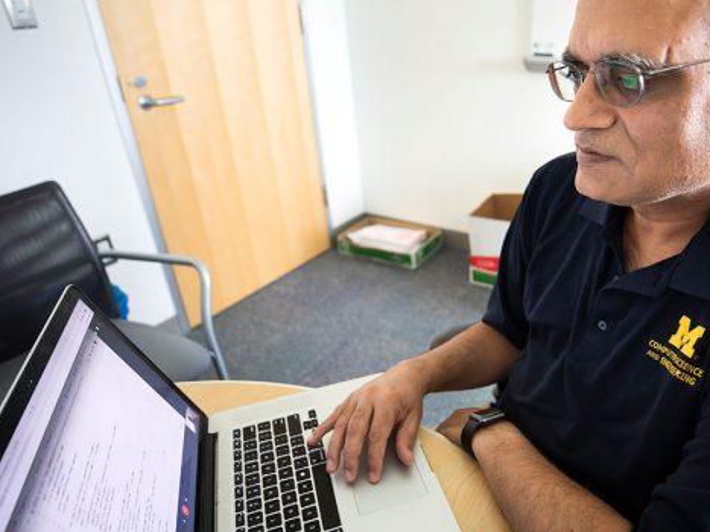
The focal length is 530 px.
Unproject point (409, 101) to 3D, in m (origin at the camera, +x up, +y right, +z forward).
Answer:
(0.89, 0.30, 2.91)

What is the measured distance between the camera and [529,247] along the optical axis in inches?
39.9

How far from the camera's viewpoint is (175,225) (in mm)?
2376

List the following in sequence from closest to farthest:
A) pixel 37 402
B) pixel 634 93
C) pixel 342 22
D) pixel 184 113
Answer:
pixel 37 402 → pixel 634 93 → pixel 184 113 → pixel 342 22

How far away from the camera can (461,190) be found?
2932 millimetres

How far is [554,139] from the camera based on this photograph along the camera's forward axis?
247cm

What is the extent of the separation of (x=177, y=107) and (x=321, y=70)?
0.94 metres

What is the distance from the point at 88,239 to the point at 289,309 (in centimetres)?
115

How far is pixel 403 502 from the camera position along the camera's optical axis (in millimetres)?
697

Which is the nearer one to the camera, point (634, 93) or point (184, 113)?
point (634, 93)

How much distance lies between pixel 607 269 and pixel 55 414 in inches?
30.5

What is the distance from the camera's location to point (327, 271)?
3.02 m

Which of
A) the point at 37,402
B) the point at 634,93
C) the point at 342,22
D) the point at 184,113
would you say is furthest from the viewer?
the point at 342,22

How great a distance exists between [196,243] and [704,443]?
2.24 meters

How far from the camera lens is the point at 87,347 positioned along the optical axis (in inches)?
26.0

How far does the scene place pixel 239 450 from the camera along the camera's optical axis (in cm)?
82

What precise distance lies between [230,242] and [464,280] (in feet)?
4.00

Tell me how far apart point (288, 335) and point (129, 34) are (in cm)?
137

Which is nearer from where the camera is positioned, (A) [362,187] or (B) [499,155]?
(B) [499,155]

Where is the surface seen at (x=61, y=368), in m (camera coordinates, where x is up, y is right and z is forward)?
(-0.11, -0.32, 0.59)

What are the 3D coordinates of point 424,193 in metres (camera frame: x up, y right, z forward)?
(0.42, 0.42, 3.10)

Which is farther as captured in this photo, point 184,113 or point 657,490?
point 184,113

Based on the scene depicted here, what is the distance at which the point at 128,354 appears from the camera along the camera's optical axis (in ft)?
2.46
